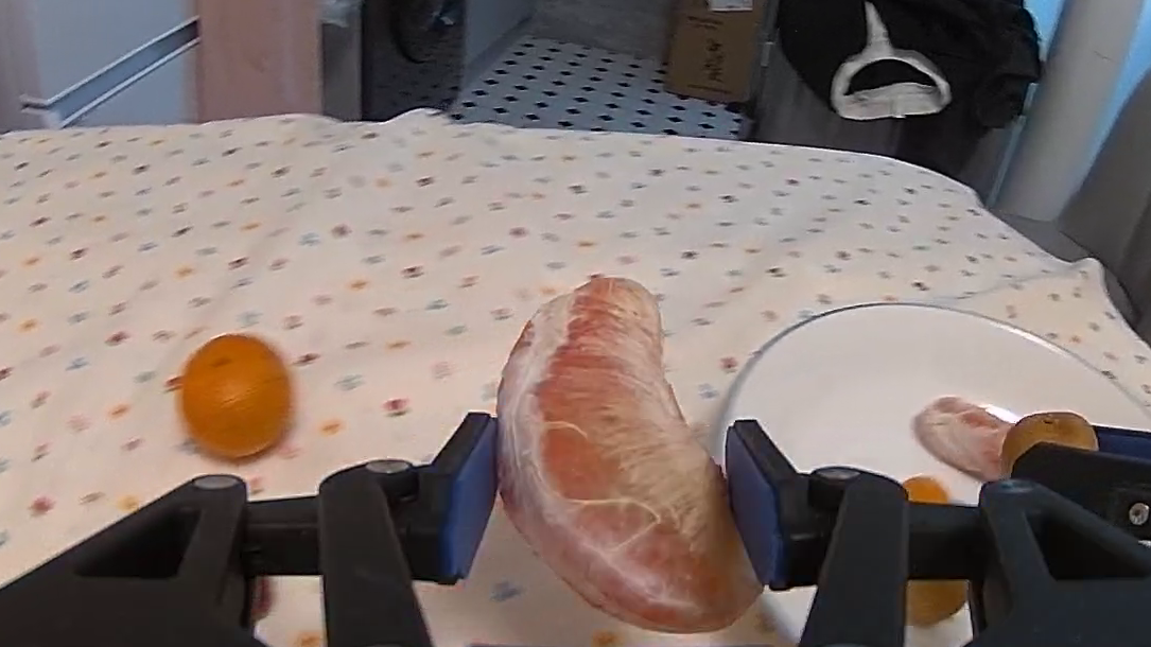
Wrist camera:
true width of the peeled pomelo segment @ (621, 458) (centimetres) = 3.8
foreground pick, the white plate @ (849, 379) vs the mandarin @ (236, 413) = mandarin
distant one of the peeled pomelo segment @ (621, 458), the floral tablecloth @ (202, 261) = floral tablecloth
